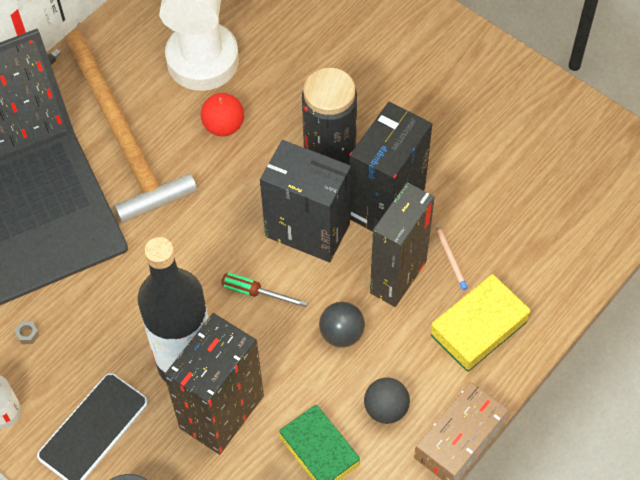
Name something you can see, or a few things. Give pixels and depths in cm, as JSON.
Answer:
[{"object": "ball", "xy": [386, 400], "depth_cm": 161.6}, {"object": "bottle", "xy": [169, 304], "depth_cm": 150.2}]

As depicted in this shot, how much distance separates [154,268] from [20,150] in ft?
1.570

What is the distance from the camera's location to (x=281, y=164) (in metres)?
1.668

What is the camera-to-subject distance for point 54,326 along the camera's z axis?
1.729 metres

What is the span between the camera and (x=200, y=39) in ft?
6.012

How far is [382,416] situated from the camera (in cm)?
162.2

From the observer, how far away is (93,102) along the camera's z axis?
6.226 feet

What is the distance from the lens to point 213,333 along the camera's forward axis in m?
1.533

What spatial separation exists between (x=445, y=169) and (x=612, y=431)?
1006 mm

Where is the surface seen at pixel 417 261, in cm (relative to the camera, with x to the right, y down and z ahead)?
(12.5, 2.8, 171.6)

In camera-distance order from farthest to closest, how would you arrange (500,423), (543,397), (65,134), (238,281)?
(543,397)
(65,134)
(238,281)
(500,423)

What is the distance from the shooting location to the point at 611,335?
272.8 cm

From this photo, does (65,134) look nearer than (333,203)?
No

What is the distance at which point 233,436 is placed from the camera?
1651 mm

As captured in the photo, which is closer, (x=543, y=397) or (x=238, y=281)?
(x=238, y=281)

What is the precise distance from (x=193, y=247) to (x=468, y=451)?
0.462 metres

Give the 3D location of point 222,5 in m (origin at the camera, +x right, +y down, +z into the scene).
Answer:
(-0.144, -0.347, 1.979)

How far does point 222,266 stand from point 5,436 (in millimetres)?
352
